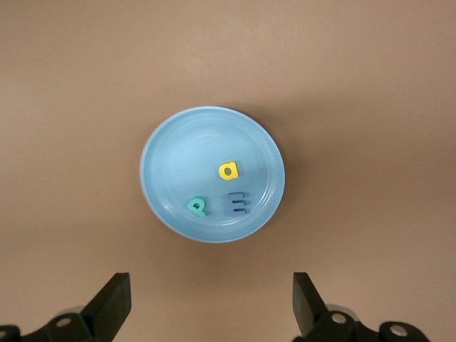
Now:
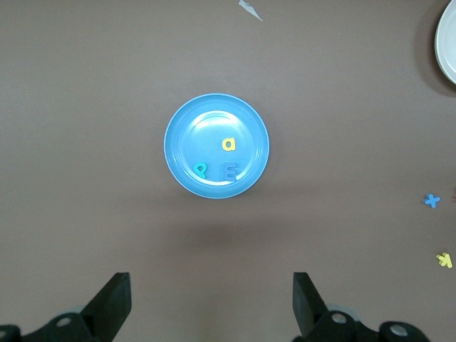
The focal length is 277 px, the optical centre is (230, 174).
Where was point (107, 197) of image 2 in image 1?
[89, 247]
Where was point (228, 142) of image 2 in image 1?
[227, 169]
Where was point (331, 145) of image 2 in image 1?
[375, 154]
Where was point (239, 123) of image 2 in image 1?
[239, 140]
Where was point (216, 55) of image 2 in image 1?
[193, 46]
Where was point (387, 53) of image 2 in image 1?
out of view
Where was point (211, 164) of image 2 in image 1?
[210, 198]
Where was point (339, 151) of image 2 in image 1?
[387, 161]
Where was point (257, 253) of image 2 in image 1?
[282, 294]
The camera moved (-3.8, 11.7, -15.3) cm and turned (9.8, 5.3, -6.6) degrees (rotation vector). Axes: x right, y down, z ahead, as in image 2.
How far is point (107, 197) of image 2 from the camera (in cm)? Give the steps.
In image 1: (89, 247)
Lens distortion: small
With the camera's turn undone = (89, 247) rotated by (-9.8, -5.3, 6.6) degrees = (34, 286)
Disparity in y = 286 - 197 = 89 px
Pixels from centre = 286 - 174 = 112 px
Depth = (focal length * move down - pixels from centre * move ahead) / disparity = (277 * 11.7 - 112 * (-15.3)) / 89 = (3240.9 - (-1713.6)) / 89 = 4954.5 / 89 = 55.7 cm
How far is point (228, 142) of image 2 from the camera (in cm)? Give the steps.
In image 1: (227, 169)
Lens distortion: small
With the camera's turn undone = (227, 169) rotated by (-9.8, -5.3, 6.6) degrees = (199, 215)
Disparity in y = 215 - 142 = 73 px
Pixels from centre = 215 - 174 = 41 px
Depth = (focal length * move down - pixels from centre * move ahead) / disparity = (277 * 11.7 - 41 * (-15.3)) / 73 = (3240.9 - (-627.3)) / 73 = 3868.2 / 73 = 53.0 cm
